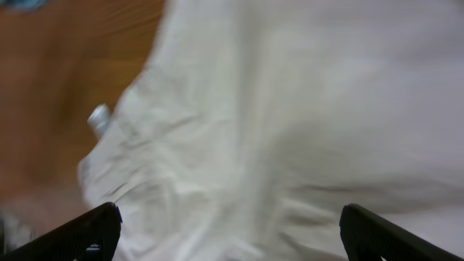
Please report the distance between the fingertips and the cloth seen at (287, 117).
[1] 7 inches [2] 5 inches
[1] 7 inches
